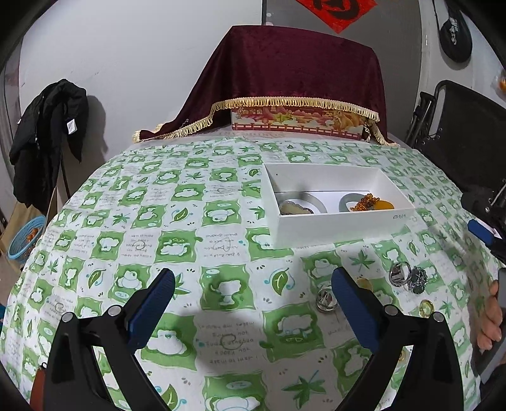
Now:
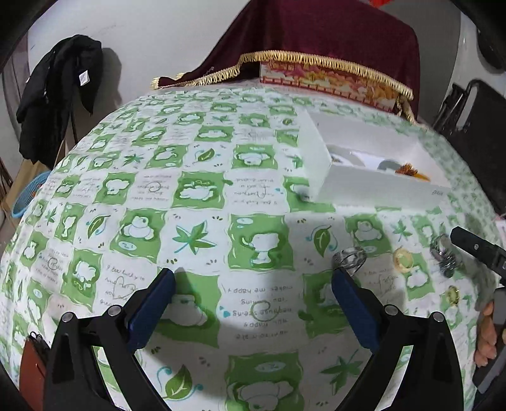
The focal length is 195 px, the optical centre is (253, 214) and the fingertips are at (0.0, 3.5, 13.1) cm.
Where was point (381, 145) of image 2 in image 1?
[342, 181]
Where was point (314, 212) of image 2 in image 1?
[273, 258]
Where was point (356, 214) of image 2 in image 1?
[314, 253]
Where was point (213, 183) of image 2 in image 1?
[187, 240]
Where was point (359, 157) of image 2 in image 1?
[319, 198]
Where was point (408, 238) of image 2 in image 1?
[370, 266]
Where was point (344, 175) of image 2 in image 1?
[296, 224]
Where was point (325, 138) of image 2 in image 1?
[286, 185]
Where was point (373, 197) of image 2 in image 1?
[331, 235]
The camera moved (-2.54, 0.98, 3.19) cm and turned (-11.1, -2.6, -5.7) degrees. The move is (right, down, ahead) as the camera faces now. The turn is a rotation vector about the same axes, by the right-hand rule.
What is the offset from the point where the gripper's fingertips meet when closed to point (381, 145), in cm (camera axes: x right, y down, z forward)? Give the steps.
Match in image 1: (342, 181)
Lens distortion: too large to triangulate
Estimated depth ≈ 20.8 cm
Right of the camera ≈ 17.2 cm
Down from the camera ≈ -9.3 cm
Offset = (right, down, depth) - fingertips = (17.2, -9.3, 20.8) - (0.0, 3.5, 13.1) = (17.2, -12.8, 7.7) cm
Would closing now pinch that exact spot? no
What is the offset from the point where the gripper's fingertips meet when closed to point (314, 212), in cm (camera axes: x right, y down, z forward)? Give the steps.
Match in image 1: (273, 258)
Lens distortion: small
Without the rotation = (273, 258) rotated by (11.1, 2.6, 5.7) degrees = (279, 222)
Disparity in x = 279 - 314 = -35 px
Pixels from centre = 279 - 253 = 26 px
Depth = (focal length * move right - pixels from centre * move ahead) / disparity = (195 * (-2.54) - 26 * 3.19) / (-35) = (-495.3 - 82.94) / (-35) = -578.24 / (-35) = 16.5 cm
Right of the camera ≈ 5.4 cm
Down from the camera ≈ -0.2 cm
Offset = (right, down, depth) - fingertips = (5.4, -0.2, 16.5) - (0.0, 3.5, 13.1) = (5.4, -3.7, 3.4) cm
Would closing now pinch that exact spot? no
